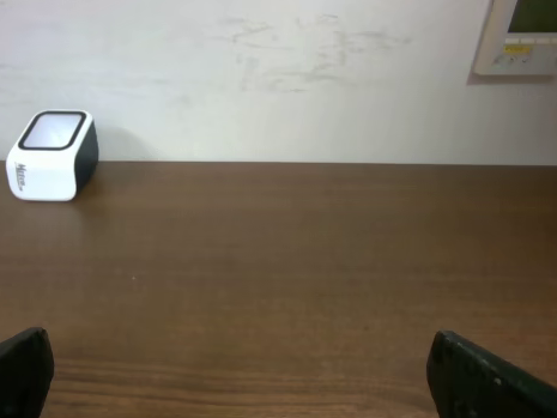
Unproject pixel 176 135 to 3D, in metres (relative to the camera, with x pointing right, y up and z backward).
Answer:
(-0.162, 0.116, -0.602)

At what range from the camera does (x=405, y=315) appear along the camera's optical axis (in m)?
0.352

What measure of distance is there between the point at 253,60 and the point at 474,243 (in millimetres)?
372

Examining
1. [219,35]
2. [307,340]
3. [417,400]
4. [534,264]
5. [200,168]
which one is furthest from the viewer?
[200,168]

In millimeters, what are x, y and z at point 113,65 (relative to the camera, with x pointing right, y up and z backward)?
(-240, 209, -540)

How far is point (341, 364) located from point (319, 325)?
0.133 feet

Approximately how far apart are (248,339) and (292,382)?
0.050 meters

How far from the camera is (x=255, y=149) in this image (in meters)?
0.624

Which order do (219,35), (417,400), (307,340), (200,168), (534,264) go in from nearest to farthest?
(417,400) < (307,340) < (534,264) < (219,35) < (200,168)

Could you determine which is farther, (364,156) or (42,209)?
(364,156)

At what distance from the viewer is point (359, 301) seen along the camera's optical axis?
0.364m

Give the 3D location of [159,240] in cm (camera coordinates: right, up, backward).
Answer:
(-13.4, -3.5, -42.6)

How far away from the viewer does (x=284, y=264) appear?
1.320 ft

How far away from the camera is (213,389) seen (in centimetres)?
27.2

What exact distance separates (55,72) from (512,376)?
2.087 feet

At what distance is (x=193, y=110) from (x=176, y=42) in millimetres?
99

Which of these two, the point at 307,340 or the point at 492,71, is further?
the point at 492,71

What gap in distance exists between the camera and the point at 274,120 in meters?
0.602

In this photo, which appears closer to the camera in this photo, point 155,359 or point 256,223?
point 155,359

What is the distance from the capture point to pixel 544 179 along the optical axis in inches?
24.97

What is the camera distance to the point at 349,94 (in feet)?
1.941

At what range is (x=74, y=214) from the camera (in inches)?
18.13

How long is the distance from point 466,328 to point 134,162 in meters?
0.504
